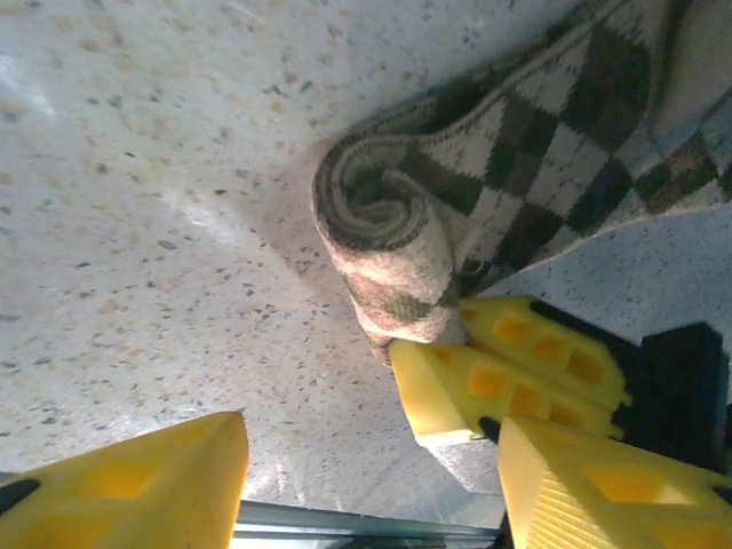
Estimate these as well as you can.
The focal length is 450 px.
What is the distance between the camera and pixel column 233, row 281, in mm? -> 128
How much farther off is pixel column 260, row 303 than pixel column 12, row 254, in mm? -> 39
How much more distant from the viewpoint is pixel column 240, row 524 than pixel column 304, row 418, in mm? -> 65
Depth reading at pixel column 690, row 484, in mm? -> 63
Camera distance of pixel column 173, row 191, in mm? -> 102
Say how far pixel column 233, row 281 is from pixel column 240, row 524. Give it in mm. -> 205
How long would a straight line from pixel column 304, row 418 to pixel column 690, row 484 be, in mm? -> 159
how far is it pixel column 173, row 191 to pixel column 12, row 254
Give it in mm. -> 38
